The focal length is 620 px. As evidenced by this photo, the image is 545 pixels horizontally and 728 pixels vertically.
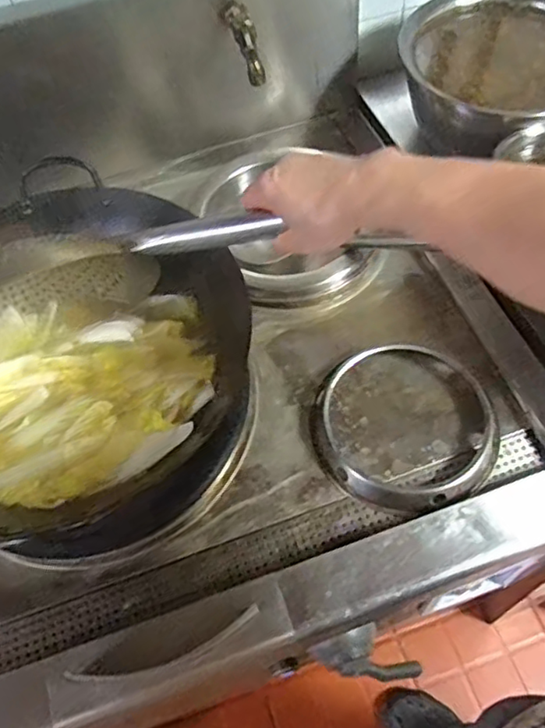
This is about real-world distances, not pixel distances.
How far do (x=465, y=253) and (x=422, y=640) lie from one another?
1.121 meters

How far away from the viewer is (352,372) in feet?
2.678

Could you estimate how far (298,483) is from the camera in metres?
0.750

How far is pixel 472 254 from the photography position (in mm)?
436

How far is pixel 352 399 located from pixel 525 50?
0.549 metres

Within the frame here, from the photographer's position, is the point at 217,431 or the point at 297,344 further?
the point at 297,344

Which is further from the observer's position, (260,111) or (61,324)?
(260,111)

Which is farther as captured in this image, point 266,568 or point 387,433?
point 387,433

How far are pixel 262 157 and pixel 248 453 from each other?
0.493 m

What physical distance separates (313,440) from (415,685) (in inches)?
31.50

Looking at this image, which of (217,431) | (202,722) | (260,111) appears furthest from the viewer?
(202,722)

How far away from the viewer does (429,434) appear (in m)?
0.773

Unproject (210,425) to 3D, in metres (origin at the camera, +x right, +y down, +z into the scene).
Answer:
(-0.069, 0.067, 0.683)

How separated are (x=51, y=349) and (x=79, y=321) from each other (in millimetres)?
49

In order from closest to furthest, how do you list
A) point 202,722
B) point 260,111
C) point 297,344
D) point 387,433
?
point 387,433 → point 297,344 → point 260,111 → point 202,722

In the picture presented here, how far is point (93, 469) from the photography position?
2.194 ft

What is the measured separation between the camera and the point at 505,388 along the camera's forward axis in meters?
0.783

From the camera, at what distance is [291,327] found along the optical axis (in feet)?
2.870

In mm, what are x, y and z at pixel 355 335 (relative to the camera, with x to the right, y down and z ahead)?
(115, -41, 865)

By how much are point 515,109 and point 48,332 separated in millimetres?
681

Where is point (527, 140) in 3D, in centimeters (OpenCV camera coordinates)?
(32.8, -28.8, 79.1)

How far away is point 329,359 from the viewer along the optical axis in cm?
85.0

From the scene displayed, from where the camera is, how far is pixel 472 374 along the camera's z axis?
0.777m
